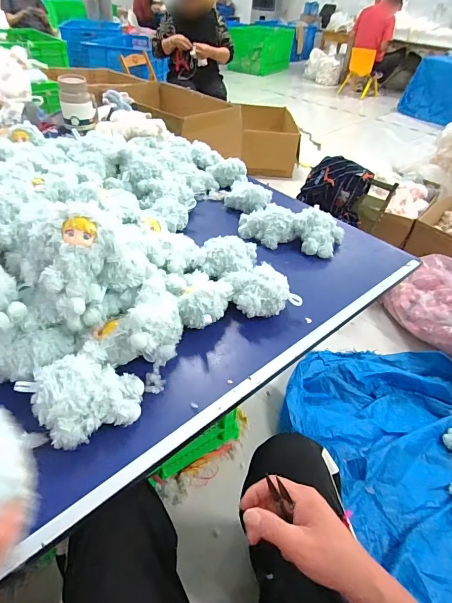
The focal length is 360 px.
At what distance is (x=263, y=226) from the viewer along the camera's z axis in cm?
81.5

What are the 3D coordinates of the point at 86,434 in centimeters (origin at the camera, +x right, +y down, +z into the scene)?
(-17.2, 16.4, 44.3)

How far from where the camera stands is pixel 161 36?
7.615 feet

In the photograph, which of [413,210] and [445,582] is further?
[413,210]

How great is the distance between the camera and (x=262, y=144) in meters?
2.266

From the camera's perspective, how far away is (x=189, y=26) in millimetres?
2263

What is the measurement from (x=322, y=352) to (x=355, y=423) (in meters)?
0.270

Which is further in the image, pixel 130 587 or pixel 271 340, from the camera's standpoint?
pixel 271 340

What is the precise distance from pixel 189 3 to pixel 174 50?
25.1cm

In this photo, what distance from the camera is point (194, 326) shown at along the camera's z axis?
59.0 cm

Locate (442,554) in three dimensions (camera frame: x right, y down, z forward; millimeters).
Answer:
(505, 588, 836)

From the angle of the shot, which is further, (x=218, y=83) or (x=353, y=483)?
(x=218, y=83)

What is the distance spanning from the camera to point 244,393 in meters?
0.527

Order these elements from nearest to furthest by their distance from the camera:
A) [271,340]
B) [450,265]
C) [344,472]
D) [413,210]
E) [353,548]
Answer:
[353,548] < [271,340] < [344,472] < [450,265] < [413,210]

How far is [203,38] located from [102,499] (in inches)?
104.62

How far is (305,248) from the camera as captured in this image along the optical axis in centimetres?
79.7

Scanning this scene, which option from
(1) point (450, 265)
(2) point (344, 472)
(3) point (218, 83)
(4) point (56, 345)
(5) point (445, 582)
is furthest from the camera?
(3) point (218, 83)

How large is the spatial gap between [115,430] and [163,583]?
0.637 ft

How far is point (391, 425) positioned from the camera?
3.566 ft

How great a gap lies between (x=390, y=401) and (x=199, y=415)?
2.839 ft

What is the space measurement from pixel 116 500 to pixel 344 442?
2.470 feet

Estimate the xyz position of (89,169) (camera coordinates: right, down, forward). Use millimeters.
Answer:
(-318, -309, 838)

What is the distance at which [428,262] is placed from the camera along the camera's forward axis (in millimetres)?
1405
